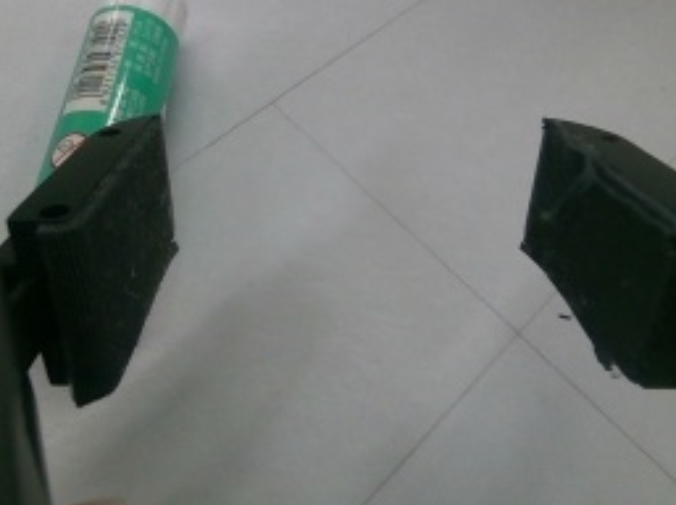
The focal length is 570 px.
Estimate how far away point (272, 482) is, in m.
0.122
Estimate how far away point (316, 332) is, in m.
0.138
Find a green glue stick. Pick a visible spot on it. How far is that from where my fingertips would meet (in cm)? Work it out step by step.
Where the fingertips would meet: at (338, 185), depth ~ 10.8 cm
Green glue stick: at (122, 80), depth ~ 13.8 cm
Ahead = object depth - fingertip depth = 13.8 - 10.8 = 3.0 cm
Right of the fingertips ~ -5.1 cm
Down from the fingertips ~ -2.7 cm
Total distance = sqrt(ahead**2 + right**2 + down**2) = sqrt(3.0**2 + (-5.1)**2 + (-2.7)**2) = 6.5 cm
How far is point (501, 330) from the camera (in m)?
0.141
